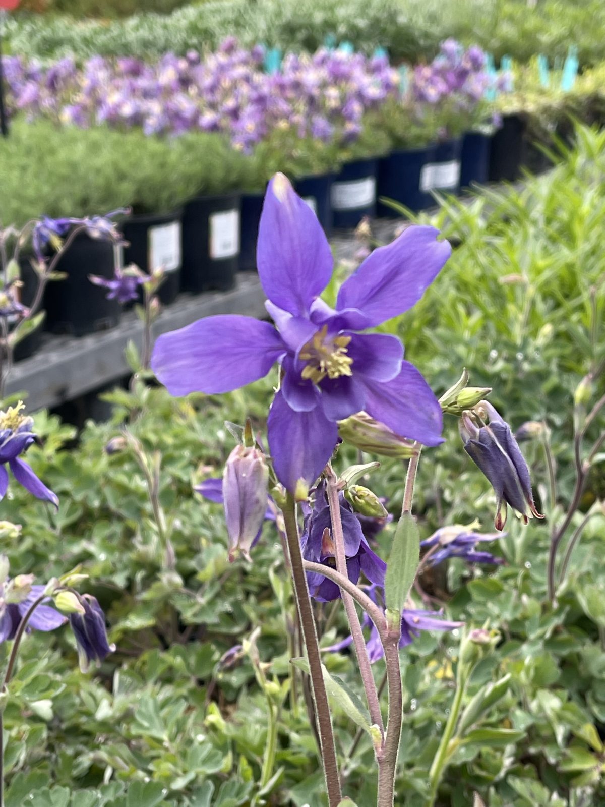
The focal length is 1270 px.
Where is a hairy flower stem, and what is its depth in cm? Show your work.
Position in the image: (350, 603)
Endpoints: (328, 466), (381, 734)
Size in the image = √((381 − 328)² + (734 − 466)²) = 273 px
True size ≈ 6.3 cm
Depth = focal length × true size / size in the image = 1270 × 6.3 / 273 = 29.3 cm
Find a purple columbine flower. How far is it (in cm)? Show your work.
Position in the image: (316, 341)
Endpoints: (173, 394), (437, 234)
Size in the image = √((437 − 173)² + (394 − 234)²) = 309 px
True size ≈ 6.4 cm
Depth = focal length × true size / size in the image = 1270 × 6.4 / 309 = 26.3 cm
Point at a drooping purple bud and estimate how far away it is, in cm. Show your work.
Position in the image: (498, 461)
Endpoints: (475, 407), (525, 522)
Size in the image = √((525 − 475)² + (522 − 407)²) = 125 px
True size ≈ 2.8 cm
Depth = focal length × true size / size in the image = 1270 × 2.8 / 125 = 28.4 cm
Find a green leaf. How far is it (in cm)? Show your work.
Position in the image: (402, 563)
Endpoints: (395, 610), (411, 513)
Size in the image = √((411 − 395)² + (610 − 513)²) = 98 px
True size ≈ 2.1 cm
Depth = focal length × true size / size in the image = 1270 × 2.1 / 98 = 27.2 cm
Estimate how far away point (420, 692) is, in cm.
45.0
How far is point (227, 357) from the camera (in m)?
0.261
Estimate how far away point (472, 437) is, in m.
0.287
